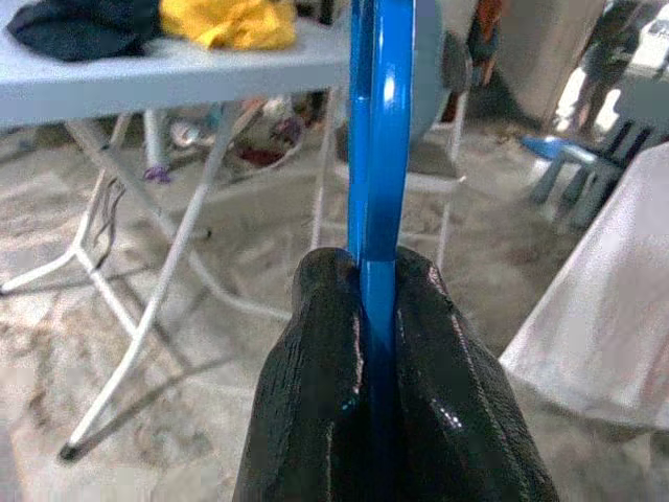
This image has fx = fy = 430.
- Relative to the blue bar located at x=376, y=136, how far back does the spot at x=124, y=75 sit?
- 0.386 m
- Checking: how far is the spot at x=29, y=404 from my camera right now?
- 0.875 m
- Looking from the camera, how much further away is the spot at x=233, y=339 than the spot at x=638, y=251?
- 0.290 m
- What's the distance from my viewpoint to the spot at x=210, y=476?
- 0.816 m
- Say which is nearer to the lens: the spot at x=98, y=434 or the spot at x=73, y=318.
- the spot at x=98, y=434
- Let me check the distance from the blue bar located at x=376, y=136 to the spot at x=29, y=404.
- 1.085 m
- Distance of the spot at x=210, y=476 relative to the spot at x=638, y=251?
- 0.918 m
